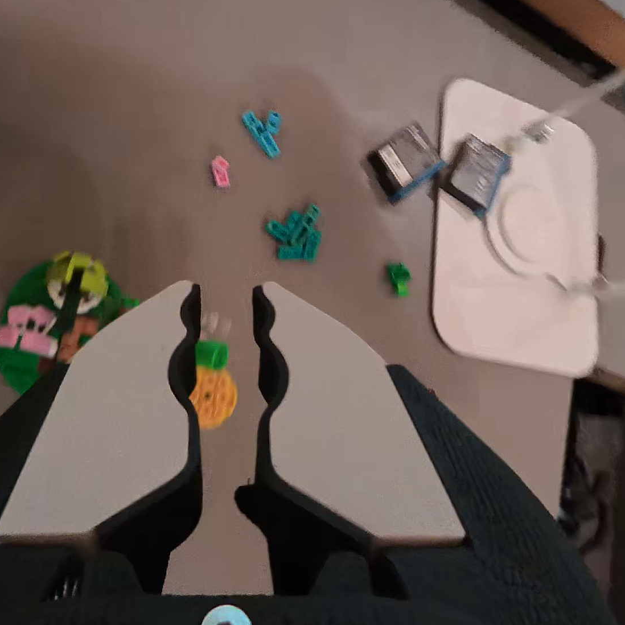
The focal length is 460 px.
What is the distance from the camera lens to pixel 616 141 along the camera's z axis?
492 mm

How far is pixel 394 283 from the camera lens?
1.116ft

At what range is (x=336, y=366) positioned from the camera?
3.80 inches

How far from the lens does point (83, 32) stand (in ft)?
0.841

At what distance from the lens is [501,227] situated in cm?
39.0

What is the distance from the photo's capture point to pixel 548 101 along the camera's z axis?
0.454 meters

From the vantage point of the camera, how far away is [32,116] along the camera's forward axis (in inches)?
9.28

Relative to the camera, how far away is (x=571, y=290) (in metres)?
0.421

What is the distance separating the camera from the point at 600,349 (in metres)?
0.439
